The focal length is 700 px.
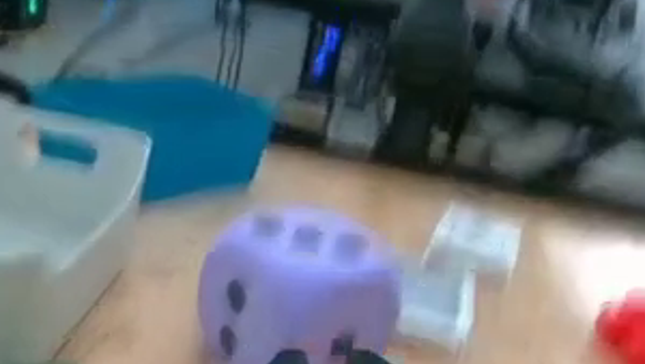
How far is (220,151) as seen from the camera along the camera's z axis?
57.8cm

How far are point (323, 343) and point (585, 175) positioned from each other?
1.851 ft

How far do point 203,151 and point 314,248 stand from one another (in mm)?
283

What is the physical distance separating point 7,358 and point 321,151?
0.484 metres

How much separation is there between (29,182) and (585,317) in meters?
0.403

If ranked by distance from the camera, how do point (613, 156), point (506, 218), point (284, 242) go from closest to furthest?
point (284, 242) → point (506, 218) → point (613, 156)

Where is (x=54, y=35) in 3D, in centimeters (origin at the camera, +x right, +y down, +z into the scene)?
(-186.6, -101.0, 477.9)

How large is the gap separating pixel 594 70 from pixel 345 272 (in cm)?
83.0

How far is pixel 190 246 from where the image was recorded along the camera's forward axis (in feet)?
1.606

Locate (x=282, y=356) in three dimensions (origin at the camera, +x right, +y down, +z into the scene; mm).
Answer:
(-6, 26, 100)

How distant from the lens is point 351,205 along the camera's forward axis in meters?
0.624

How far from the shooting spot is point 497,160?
0.777 meters

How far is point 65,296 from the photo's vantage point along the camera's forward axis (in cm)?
33.3

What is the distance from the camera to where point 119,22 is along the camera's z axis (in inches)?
214.04

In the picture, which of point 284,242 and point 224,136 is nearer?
point 284,242

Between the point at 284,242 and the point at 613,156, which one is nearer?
the point at 284,242

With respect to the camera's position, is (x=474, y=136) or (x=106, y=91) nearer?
(x=106, y=91)

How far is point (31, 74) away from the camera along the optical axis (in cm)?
369.7

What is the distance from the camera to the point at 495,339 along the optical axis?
45.5 cm

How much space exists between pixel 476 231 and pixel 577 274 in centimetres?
9.0

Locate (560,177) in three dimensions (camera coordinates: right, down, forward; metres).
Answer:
(0.240, -0.002, 0.742)

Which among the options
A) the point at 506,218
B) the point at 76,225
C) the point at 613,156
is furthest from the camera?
the point at 613,156

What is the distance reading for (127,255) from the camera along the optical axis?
444mm
